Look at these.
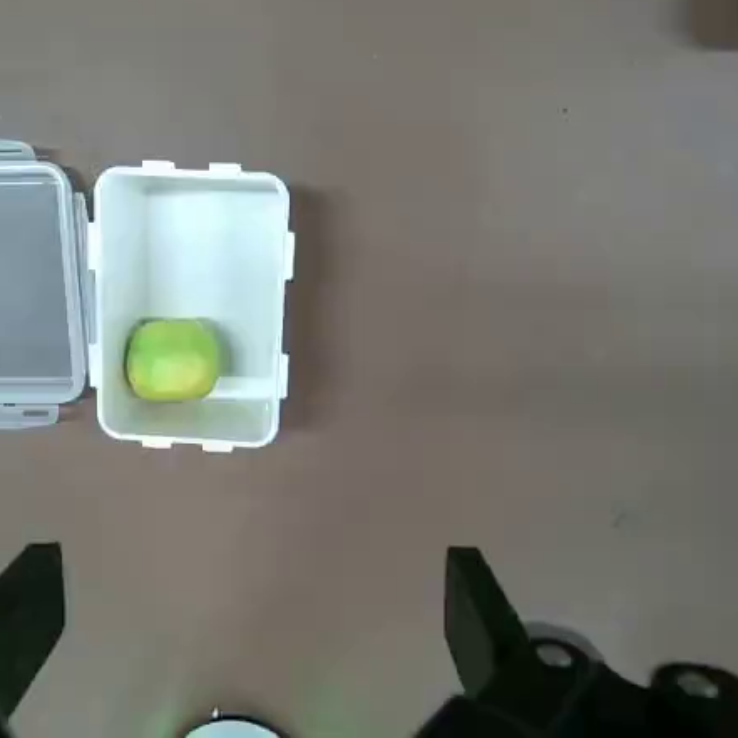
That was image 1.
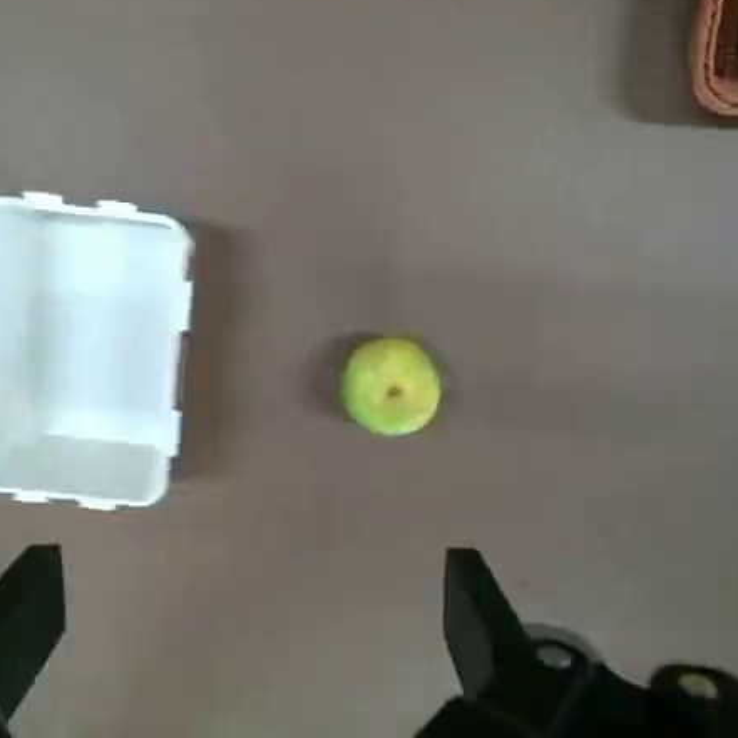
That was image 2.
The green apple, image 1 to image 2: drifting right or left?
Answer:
right
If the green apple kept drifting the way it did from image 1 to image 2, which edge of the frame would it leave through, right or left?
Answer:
right
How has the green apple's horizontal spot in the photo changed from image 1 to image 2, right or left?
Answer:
right
